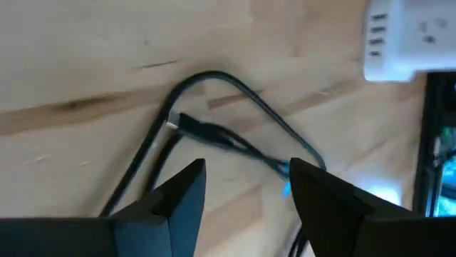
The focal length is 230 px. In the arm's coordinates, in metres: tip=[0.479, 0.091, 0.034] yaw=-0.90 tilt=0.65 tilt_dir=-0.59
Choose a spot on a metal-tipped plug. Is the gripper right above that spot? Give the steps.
Metal-tipped plug: pixel (187, 124)
Spot straight below the gripper: (206, 149)
Error right in the picture ≈ -0.012 m
Error up in the picture ≈ 0.017 m
Picture right, in the arm's axes = (cos(yaw), sin(yaw)) = (cos(-0.90), sin(-0.90)) = (0.622, -0.783)
Picture up, in the arm's axes = (-sin(yaw), cos(yaw)) = (0.783, 0.622)
Move = error right * picture right + error up * picture up = -0.012 * (0.622, -0.783) + 0.017 * (0.783, 0.622) = (0.006, 0.020) m
Goal = tip + move = (0.479, 0.091) + (0.006, 0.020) = (0.485, 0.111) m
Length of the move = sqrt(0.006^2 + 0.020^2) = 0.021 m
Lined up (within 0.02 m)? 0.021 >= 0.02, so no
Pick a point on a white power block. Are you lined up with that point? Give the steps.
White power block: pixel (409, 39)
Spot straight below the gripper: (206, 149)
Error right in the picture ≈ 0.193 m
Error up in the picture ≈ 0.083 m
Picture right, in the arm's axes = (cos(yaw), sin(yaw)) = (cos(-0.90), sin(-0.90)) = (0.622, -0.783)
Picture up, in the arm's axes = (-sin(yaw), cos(yaw)) = (0.783, 0.622)
Move = error right * picture right + error up * picture up = 0.193 * (0.622, -0.783) + 0.083 * (0.783, 0.622) = (0.185, -0.099) m
Goal = tip + move = (0.479, 0.091) + (0.185, -0.099) = (0.664, -0.008) m
Length of the move = sqrt(0.185^2 + (-0.099)^2) = 0.210 m
Lined up (within 0.02 m)? 0.210 >= 0.02, so no
